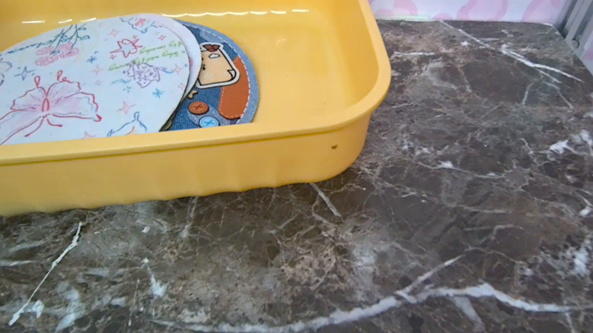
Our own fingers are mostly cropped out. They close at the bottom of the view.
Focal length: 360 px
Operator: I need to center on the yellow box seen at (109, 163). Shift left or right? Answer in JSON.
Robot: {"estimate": "left"}
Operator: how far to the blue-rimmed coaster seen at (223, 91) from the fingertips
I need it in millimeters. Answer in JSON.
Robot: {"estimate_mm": 226}
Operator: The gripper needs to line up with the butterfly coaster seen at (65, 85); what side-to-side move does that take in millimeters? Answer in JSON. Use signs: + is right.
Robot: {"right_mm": -212}
